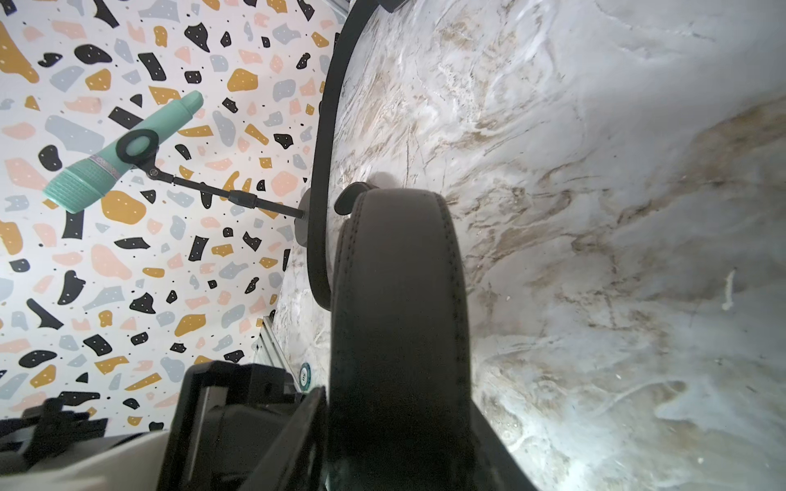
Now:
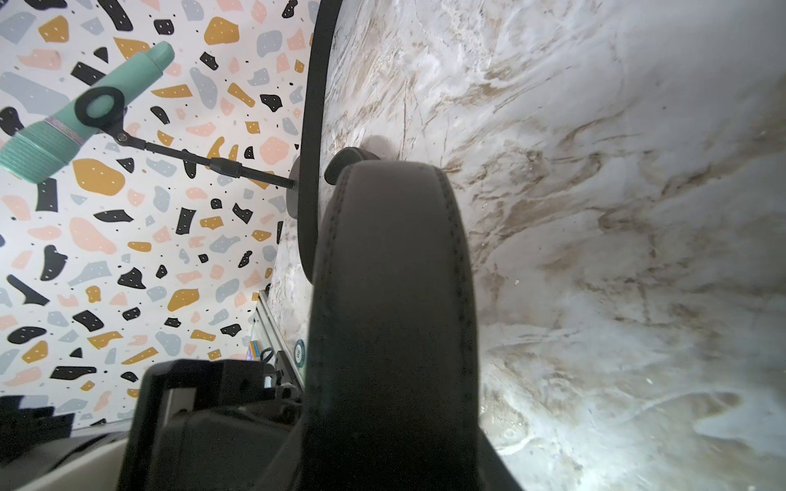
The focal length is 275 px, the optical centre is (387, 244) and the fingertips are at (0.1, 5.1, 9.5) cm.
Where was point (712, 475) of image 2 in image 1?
[671, 452]
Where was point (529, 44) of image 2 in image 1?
[511, 103]
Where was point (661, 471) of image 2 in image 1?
[633, 453]
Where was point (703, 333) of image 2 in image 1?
[656, 333]
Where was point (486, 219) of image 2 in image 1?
[480, 244]
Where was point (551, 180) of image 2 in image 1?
[533, 211]
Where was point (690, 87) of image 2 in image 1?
[633, 140]
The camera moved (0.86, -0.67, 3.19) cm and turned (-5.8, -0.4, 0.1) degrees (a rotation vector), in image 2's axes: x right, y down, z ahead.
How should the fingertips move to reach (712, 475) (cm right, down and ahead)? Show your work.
Match in image 1: (671, 452)
Lens distortion: small
With the camera's turn undone = (671, 452) rotated by (5.8, 0.4, -0.1) degrees = (656, 412)
Disparity in y = 412 − 475 = -63 px
Pixels from centre = 412 − 244 = 168 px
Depth = (focal length × move down − pixels from centre × move ahead) / disparity = (275 × (-0.67) − 168 × 3.19) / (-63) = (-184.25 − 535.92) / (-63) = -720.17 / (-63) = 11.4 cm
Right of the camera ≈ 13.5 cm
Down from the camera ≈ 9.0 cm
Offset = (right, down, depth) − fingertips = (13.5, 9.0, 11.4) − (0.1, 5.1, 9.5) = (13.4, 3.9, 1.9) cm
Is that point where the fingertips would close? no
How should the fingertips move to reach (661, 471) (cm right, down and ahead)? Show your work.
Match in image 1: (633, 453)
Lens distortion: small
With the camera's turn undone = (633, 453) rotated by (5.8, 0.4, -0.1) degrees = (620, 413)
Disparity in y = 413 − 471 = -58 px
Pixels from centre = 413 − 244 = 169 px
Depth = (focal length × move down − pixels from centre × move ahead) / disparity = (275 × (-0.67) − 169 × 3.19) / (-58) = (-184.25 − 539.11) / (-58) = -723.36 / (-58) = 12.5 cm
Right of the camera ≈ 12.5 cm
Down from the camera ≈ 9.7 cm
Offset = (right, down, depth) − fingertips = (12.5, 9.7, 12.5) − (0.1, 5.1, 9.5) = (12.4, 4.6, 3.0) cm
Is that point where the fingertips would close? no
